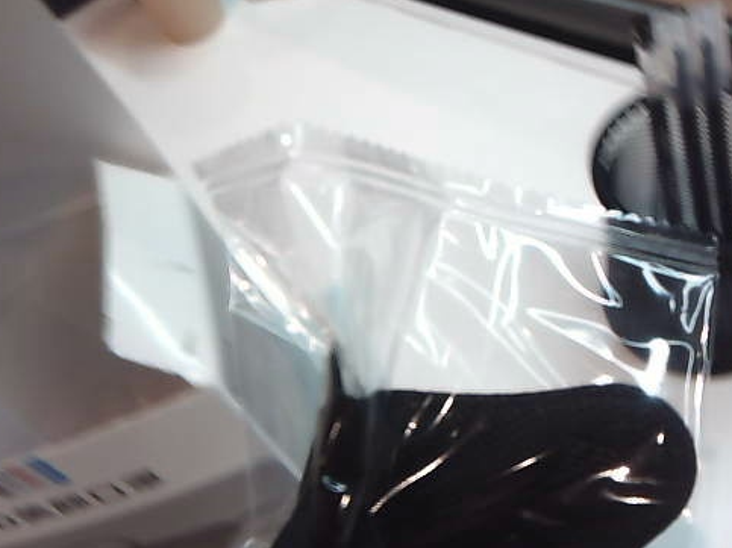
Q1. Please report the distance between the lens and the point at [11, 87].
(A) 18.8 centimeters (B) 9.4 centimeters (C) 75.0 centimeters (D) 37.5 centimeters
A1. A

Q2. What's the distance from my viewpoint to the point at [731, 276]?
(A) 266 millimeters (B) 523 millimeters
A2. A

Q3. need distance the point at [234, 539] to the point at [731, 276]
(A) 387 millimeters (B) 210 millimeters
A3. B

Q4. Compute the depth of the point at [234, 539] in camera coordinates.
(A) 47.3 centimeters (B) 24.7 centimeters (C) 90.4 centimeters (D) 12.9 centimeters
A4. B

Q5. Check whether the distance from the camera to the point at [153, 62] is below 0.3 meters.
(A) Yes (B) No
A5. B

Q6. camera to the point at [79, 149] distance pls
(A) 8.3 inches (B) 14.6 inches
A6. A

